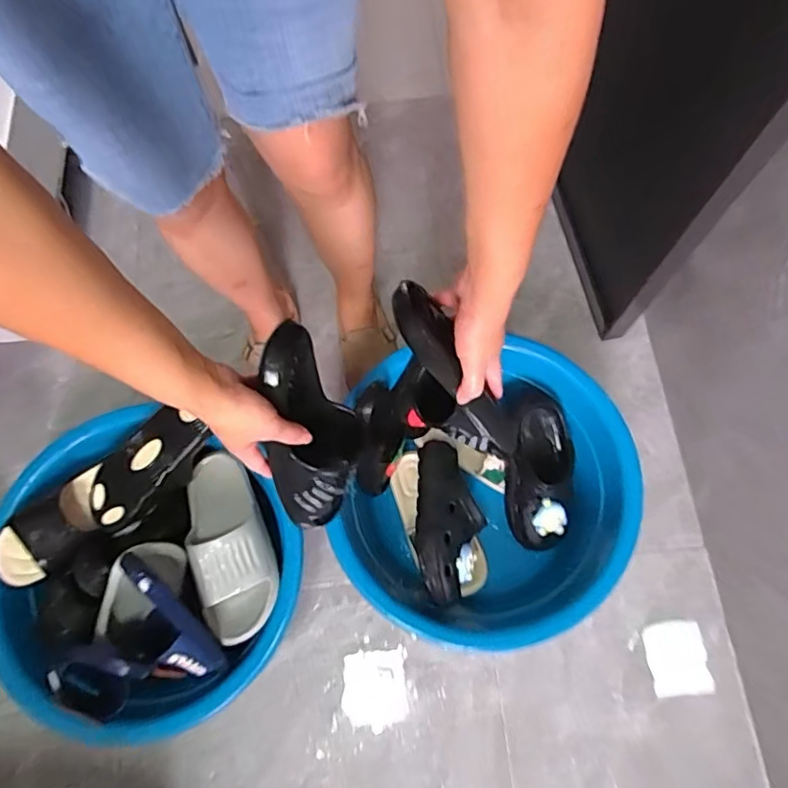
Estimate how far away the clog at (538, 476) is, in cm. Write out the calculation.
Edges: (540, 388), (538, 550)
Actual span ≈ 25.5 cm
Apparent span = √((540 − 538)² + (550 − 388)²) = 162 px
Focal length ≈ 580 px
Depth = focal length × actual span / apparent span = 580 × 25.5 / 162 = 91.3 cm
